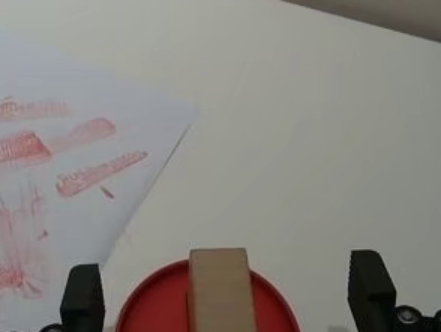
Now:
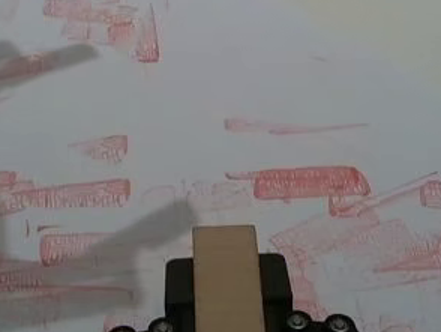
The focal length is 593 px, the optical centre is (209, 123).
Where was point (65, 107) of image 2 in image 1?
out of view
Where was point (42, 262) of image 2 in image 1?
out of view
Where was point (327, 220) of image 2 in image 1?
out of view
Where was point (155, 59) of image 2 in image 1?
out of view
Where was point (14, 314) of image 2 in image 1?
out of view
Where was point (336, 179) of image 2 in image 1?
out of view
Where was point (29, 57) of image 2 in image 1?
out of view
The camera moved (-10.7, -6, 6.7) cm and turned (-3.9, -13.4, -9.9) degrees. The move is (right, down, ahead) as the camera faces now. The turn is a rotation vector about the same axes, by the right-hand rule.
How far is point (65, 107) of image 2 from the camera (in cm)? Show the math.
Match in image 1: out of view, so can't triangulate
Depth by eye ≈ 23.2 cm
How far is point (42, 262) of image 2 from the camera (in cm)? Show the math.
Match in image 1: out of view, so can't triangulate
Depth by eye ≈ 19.5 cm
